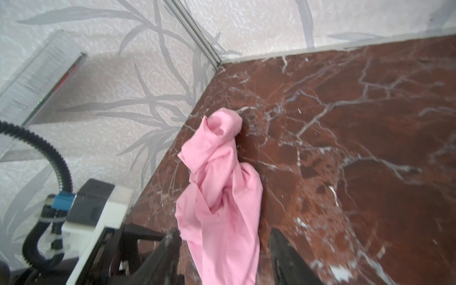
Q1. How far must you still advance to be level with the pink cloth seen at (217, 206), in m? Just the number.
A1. 0.174

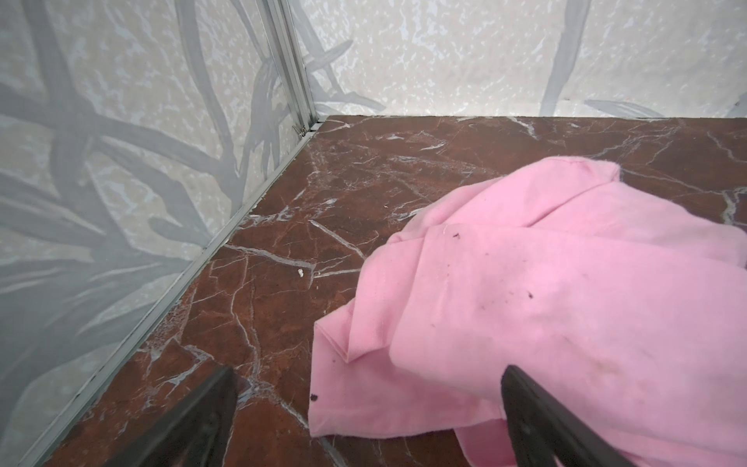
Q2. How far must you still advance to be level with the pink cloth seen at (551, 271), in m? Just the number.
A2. 0.042

